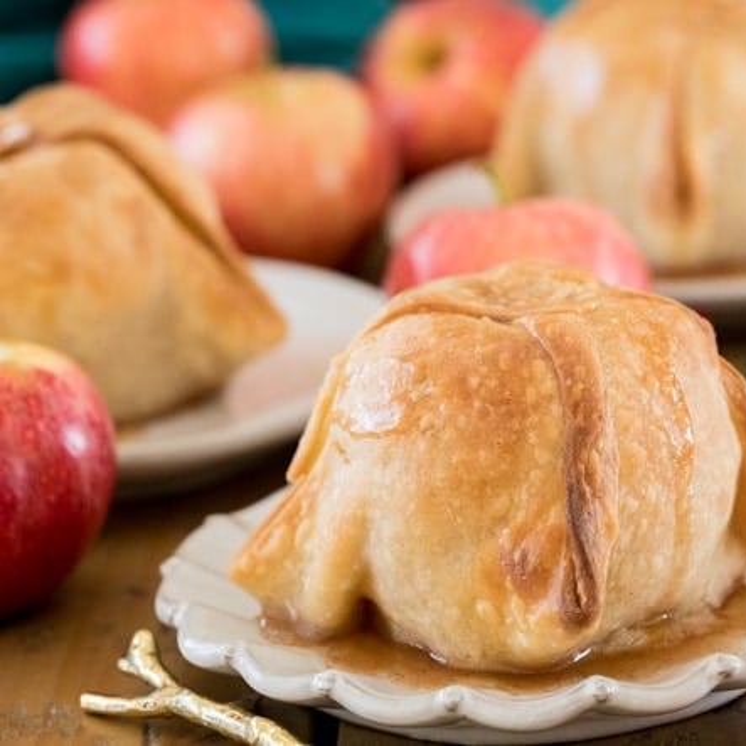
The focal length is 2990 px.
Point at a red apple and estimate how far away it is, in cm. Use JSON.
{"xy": [519, 241], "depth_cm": 77.5}
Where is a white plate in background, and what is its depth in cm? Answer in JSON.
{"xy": [251, 389], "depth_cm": 82.2}
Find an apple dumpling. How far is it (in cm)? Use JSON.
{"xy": [519, 474], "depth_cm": 62.5}
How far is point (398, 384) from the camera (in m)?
0.636
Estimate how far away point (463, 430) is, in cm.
62.8
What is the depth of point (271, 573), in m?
0.652
